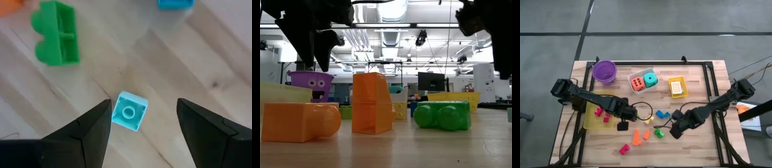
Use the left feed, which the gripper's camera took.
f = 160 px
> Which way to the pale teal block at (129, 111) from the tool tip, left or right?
Left
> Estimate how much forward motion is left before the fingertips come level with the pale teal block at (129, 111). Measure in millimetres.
Around 47 millimetres
